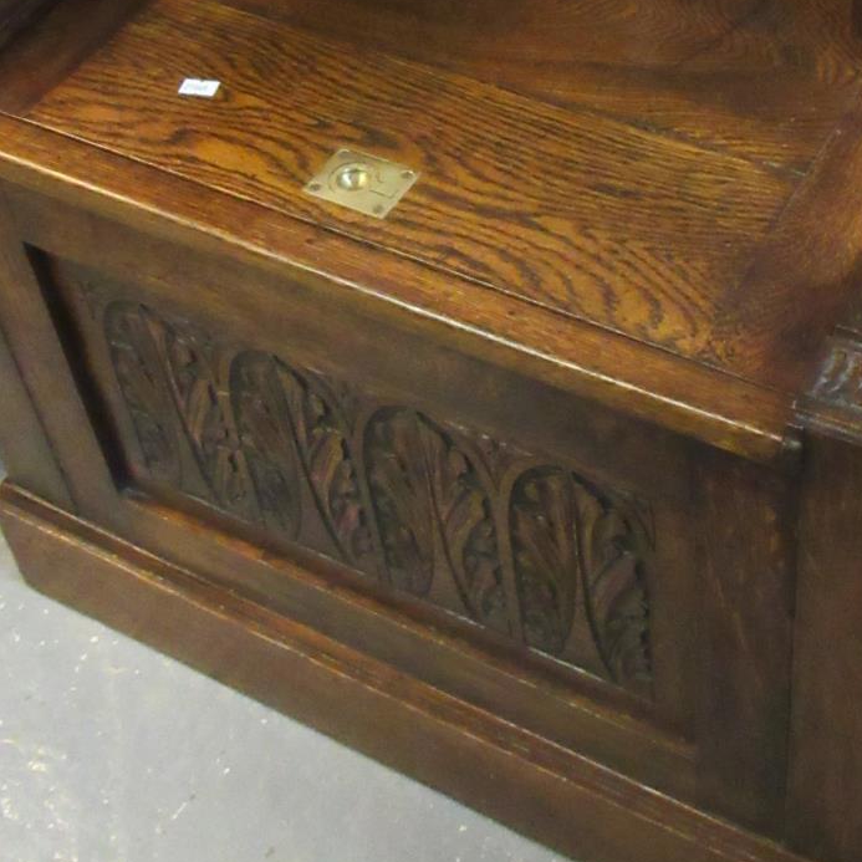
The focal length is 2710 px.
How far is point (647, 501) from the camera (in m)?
1.815
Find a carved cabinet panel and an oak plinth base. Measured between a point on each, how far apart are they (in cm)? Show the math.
Carved cabinet panel: at (380, 489), depth ~ 199.3 cm
Oak plinth base: at (555, 775), depth ~ 202.9 cm
Offset in the image plane ~ 25.5 cm
Depth offset = 202.9 - 199.3 = 3.6 cm
Total distance = sqrt(offset in the image plane**2 + depth offset**2) = sqrt(25.5**2 + 3.6**2) = 25.8 cm
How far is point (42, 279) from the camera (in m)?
2.041
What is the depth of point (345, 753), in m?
2.175
